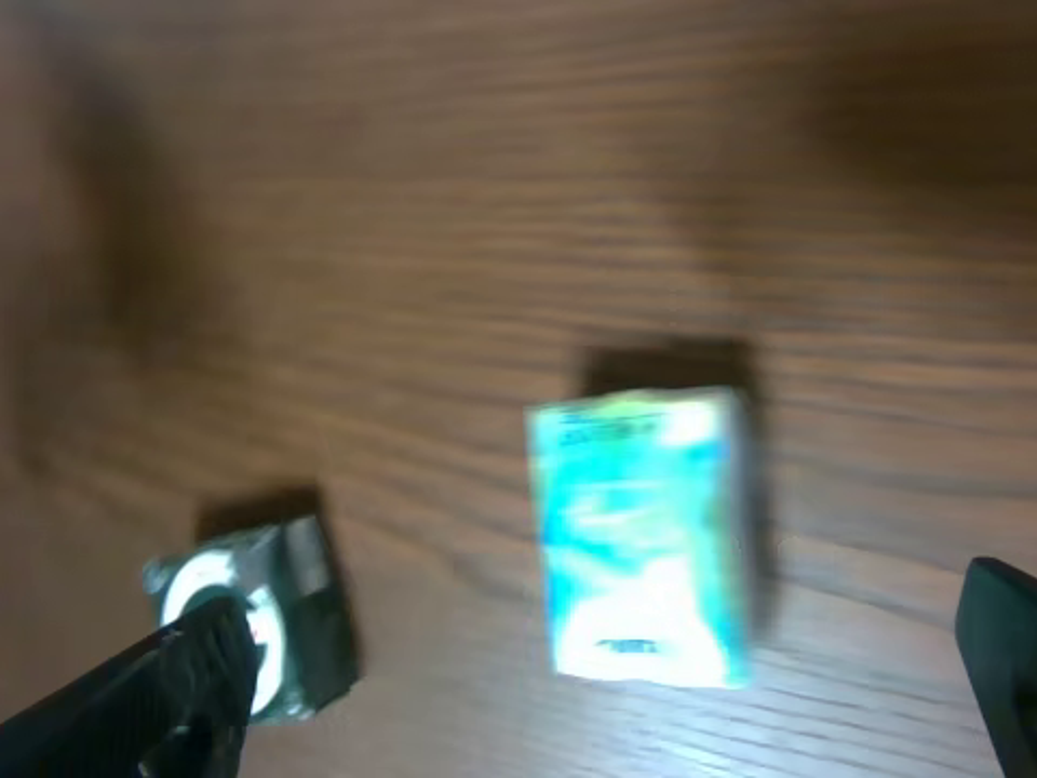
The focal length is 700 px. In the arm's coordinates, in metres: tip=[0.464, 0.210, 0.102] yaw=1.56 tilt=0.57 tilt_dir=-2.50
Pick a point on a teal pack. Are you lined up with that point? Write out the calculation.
Teal pack: pixel (640, 537)
Where the gripper would land: (704, 537)
Gap right in the picture ≈ -0.015 m
Gap up in the picture ≈ -0.001 m
Picture right, in the arm's axes = (cos(yaw), sin(yaw)) = (cos(1.56), sin(1.56)) = (0.011, 1.000)
Picture up, in the arm's axes = (-sin(yaw), cos(yaw)) = (-1.000, 0.011)
Move = gap right × picture right + gap up × picture up = -0.015 × (0.011, 1.000) + (-0.001) × (-1.000, 0.011) = (0.001, -0.015) m
Goal = tip + move = (0.464, 0.210) + (0.001, -0.015) = (0.465, 0.195) m
Length of the move = √(0.001² + (-0.015)²) = 0.015 m
Lined up (within 0.02 m)? 0.015 < 0.02, so yes
